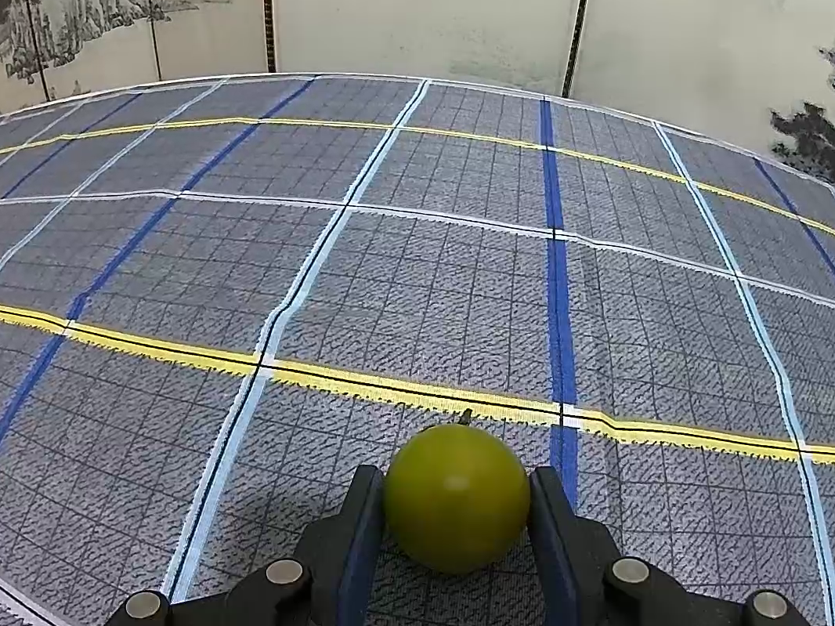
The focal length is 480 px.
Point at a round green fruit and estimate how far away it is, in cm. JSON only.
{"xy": [457, 490], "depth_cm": 10.0}
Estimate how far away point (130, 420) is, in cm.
13.9
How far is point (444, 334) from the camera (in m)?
0.176
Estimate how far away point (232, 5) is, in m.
0.635
